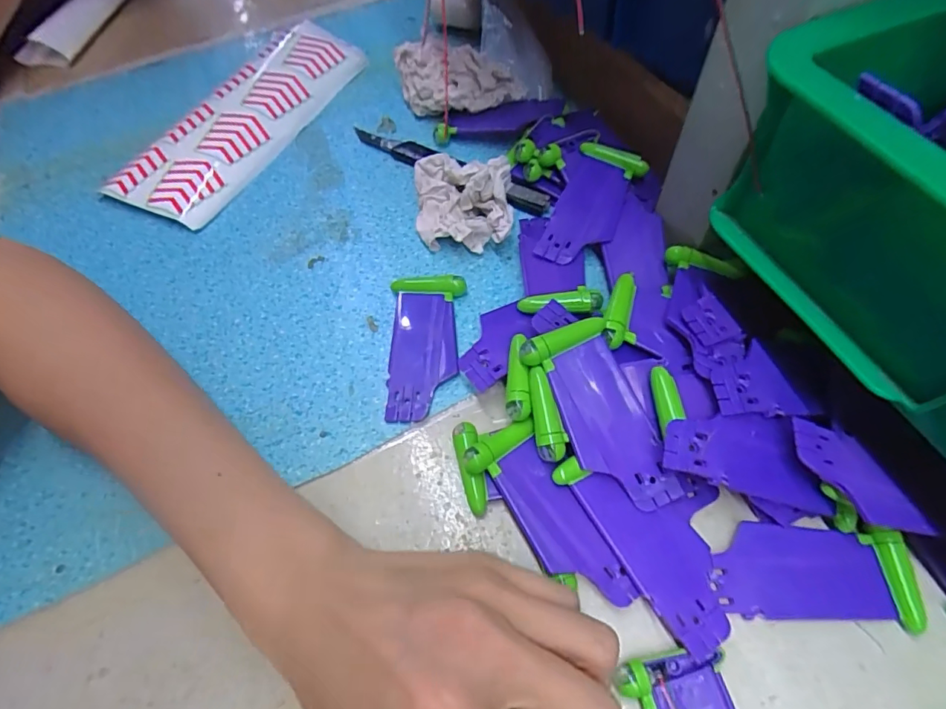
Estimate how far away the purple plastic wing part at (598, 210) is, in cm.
30.7
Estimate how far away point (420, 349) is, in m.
0.278
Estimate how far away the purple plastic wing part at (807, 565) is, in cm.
21.6
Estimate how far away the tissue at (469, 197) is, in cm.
31.4
